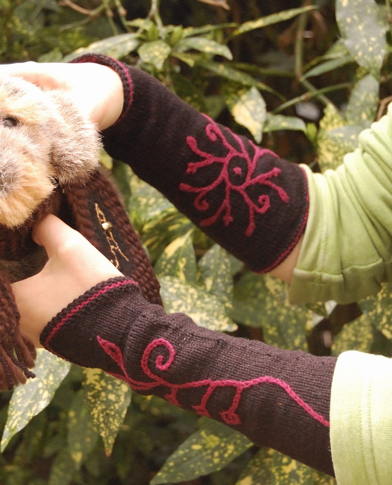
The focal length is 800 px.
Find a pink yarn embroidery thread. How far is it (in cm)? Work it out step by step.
Pixel: (205, 382)
Edges: (100, 345), (327, 421)
Size in pixels = √((327 - 100)² + (421 - 345)²) = 239 px
Actual size ≈ 16.6 cm
Depth = focal length · actual size / size in pixels = 800 · 16.6 / 239 = 55.6 cm
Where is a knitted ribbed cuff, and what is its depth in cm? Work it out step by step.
Pixel: (200, 369)
Edges: (62, 311), (326, 422)
Size in pixels = √((326 - 62)² + (422 - 311)²) = 286 px
Actual size ≈ 19.9 cm
Depth = focal length · actual size / size in pixels = 800 · 19.9 / 286 = 55.7 cm
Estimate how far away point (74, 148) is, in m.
0.552
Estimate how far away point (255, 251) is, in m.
0.714
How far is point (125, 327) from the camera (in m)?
0.552
